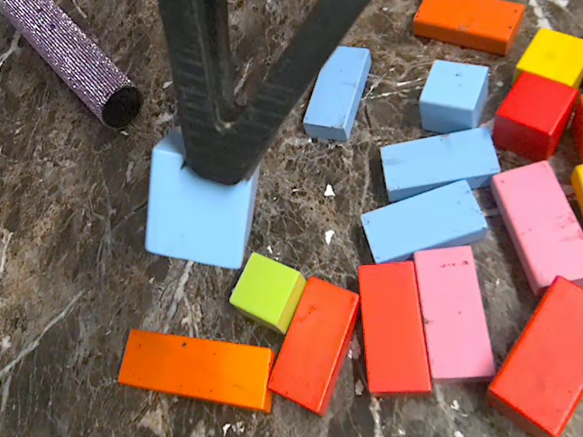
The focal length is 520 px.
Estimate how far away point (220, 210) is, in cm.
14.7
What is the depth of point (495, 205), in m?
0.288
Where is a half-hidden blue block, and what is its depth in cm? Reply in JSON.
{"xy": [346, 70], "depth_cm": 34.6}
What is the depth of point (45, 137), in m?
0.436
